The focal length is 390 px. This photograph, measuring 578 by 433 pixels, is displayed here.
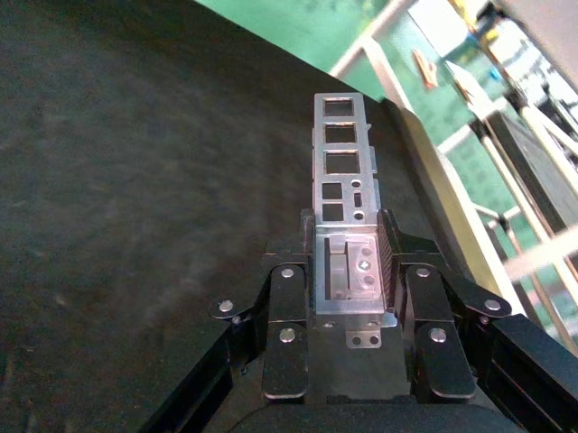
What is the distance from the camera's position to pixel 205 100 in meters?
0.264

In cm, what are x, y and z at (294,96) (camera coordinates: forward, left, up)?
(33.3, -0.6, 10.1)

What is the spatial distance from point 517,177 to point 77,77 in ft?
3.745

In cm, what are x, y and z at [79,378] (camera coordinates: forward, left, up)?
(14.5, 7.4, -5.8)

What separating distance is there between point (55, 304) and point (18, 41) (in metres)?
0.138

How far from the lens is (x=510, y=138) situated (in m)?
1.093

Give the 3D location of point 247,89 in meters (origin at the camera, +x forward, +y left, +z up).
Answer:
(0.298, 0.031, 0.095)

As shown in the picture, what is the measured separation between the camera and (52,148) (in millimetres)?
186

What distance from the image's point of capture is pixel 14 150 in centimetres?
17.6

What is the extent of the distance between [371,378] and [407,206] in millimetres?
177

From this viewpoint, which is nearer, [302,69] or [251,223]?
[251,223]

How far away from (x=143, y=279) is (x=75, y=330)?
3.3 cm

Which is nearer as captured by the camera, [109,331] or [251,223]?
[109,331]

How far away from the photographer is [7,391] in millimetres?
134

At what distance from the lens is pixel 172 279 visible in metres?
0.184

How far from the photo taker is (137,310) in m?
0.169

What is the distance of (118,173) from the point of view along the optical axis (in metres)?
0.198

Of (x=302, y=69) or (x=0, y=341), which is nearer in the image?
(x=0, y=341)

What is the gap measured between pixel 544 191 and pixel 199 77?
40.30 inches

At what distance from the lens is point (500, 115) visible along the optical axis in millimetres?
1126

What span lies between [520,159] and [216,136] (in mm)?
1073

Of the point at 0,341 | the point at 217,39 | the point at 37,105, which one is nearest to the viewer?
the point at 0,341

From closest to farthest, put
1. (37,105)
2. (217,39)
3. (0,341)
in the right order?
1. (0,341)
2. (37,105)
3. (217,39)
